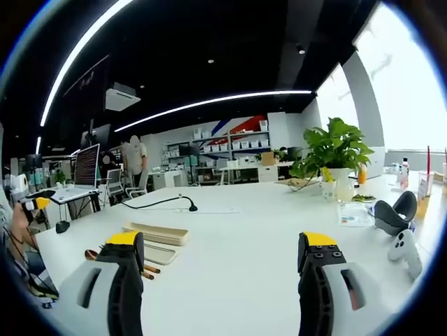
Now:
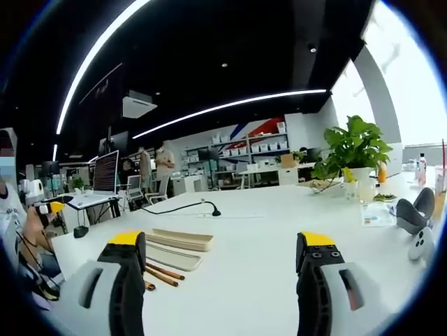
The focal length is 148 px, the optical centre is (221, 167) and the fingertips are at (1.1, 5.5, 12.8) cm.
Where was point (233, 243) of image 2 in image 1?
[209, 238]
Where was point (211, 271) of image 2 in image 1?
[188, 265]
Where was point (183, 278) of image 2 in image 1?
[158, 272]
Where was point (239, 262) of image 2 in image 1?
[214, 257]
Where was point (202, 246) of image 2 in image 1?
[178, 240]
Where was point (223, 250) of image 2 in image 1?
[198, 244]
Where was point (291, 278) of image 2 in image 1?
[272, 275]
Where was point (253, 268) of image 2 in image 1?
[228, 263]
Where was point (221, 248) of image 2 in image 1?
[197, 242]
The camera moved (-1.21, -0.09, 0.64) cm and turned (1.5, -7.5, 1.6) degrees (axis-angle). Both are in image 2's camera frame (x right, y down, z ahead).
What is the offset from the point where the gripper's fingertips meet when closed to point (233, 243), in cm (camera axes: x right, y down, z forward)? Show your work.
Match in image 1: (209, 238)
Lens distortion: small
With the camera's turn undone = (209, 238) rotated by (-1.5, 7.5, -1.6) degrees = (230, 243)
Shift in x = 230 - 233 = -3 px, too small to triangulate
Depth by eye ≈ 35.3 cm
Right of the camera ≈ 3.3 cm
Down from the camera ≈ 20.2 cm
Offset = (right, down, depth) - fingertips = (3.3, 20.2, 35.3) - (1.1, 5.5, 12.8) = (2.2, 14.7, 22.5) cm
Is that point where the fingertips would close? no
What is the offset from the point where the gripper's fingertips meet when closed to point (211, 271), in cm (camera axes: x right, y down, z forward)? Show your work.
Match in image 1: (188, 265)
Lens distortion: too large to triangulate
Depth by eye ≈ 24.6 cm
Right of the camera ≈ -2.0 cm
Down from the camera ≈ 21.0 cm
Offset = (right, down, depth) - fingertips = (-2.0, 21.0, 24.6) - (1.1, 5.5, 12.8) = (-3.1, 15.5, 11.8) cm
Is that point where the fingertips would close? no
